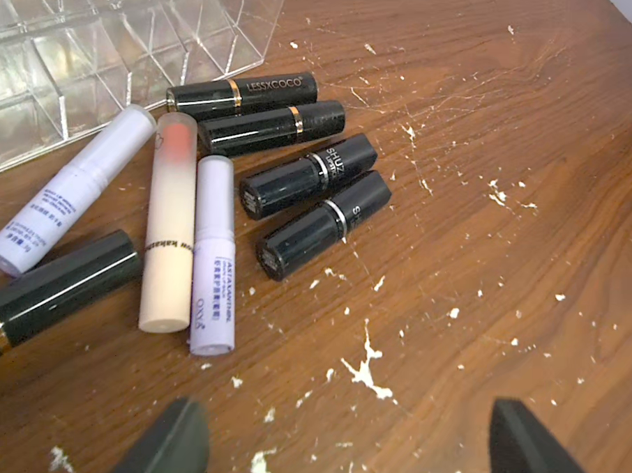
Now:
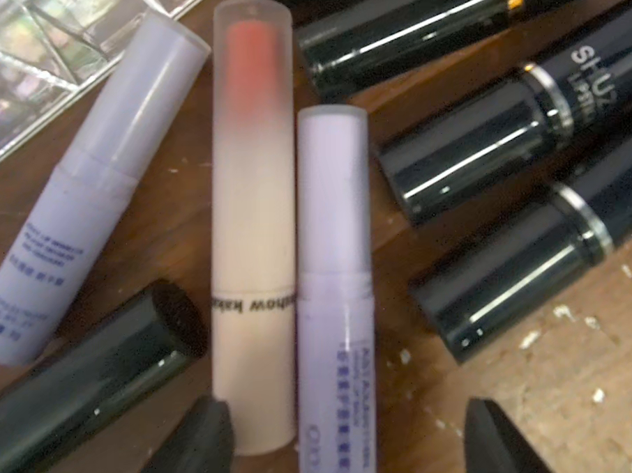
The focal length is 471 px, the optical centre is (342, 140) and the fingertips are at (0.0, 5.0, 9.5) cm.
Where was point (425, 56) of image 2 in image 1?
[258, 147]
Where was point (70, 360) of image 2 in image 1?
[74, 258]
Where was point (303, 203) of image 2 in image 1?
[201, 199]
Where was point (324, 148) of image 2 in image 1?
[215, 174]
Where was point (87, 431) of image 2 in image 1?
[76, 305]
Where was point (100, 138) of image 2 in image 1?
[96, 155]
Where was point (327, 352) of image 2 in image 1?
[210, 261]
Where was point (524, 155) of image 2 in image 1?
[308, 190]
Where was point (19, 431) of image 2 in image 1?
[31, 298]
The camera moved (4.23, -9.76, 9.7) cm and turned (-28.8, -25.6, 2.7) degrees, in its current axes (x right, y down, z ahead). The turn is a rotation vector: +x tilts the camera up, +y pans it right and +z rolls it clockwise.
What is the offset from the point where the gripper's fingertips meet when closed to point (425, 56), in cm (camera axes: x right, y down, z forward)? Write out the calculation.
Same point in image 1: (258, 147)
Lens distortion: small
With the camera's turn undone = (258, 147) rotated by (28.8, 25.6, -2.7) degrees = (475, -118)
Shift in y = -118 - 56 = -174 px
Pixels from centre = -118 - 140 = -258 px
Depth = (focal length · move down - pixels from centre · move ahead) / shift = (471 · (-9.76) - (-258) · 9.7) / (-174) = (-4596.96 - (-2502.6)) / (-174) = -2094.36 / (-174) = 12.0 cm
Right of the camera ≈ 2.2 cm
Down from the camera ≈ -2.0 cm
From the fingertips = (right, down, depth) - fingertips = (2.2, -2.0, 12.0) - (0.0, 5.0, 9.5) = (2.2, -7.0, 2.5) cm
Between the fingers? no
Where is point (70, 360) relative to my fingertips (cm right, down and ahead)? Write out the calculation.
Same point in image 1: (74, 258)
Lens distortion: small
With the camera's turn undone = (74, 258) rotated by (28.8, 25.6, -2.7) degrees = (312, 19)
Shift in y = 19 - 360 = -341 px
Pixels from centre = 19 - 140 = -121 px
Depth = (focal length · move down - pixels from centre · move ahead) / shift = (471 · (-9.76) - (-121) · 9.7) / (-341) = (-4596.96 - (-1173.7)) / (-341) = -3423.26 / (-341) = 10.0 cm
Right of the camera ≈ -5.7 cm
Down from the camera ≈ 4.4 cm
From the fingertips = (right, down, depth) - fingertips = (-5.7, 4.4, 10.0) - (0.0, 5.0, 9.5) = (-5.7, -0.6, 0.5) cm
Between the fingers? no
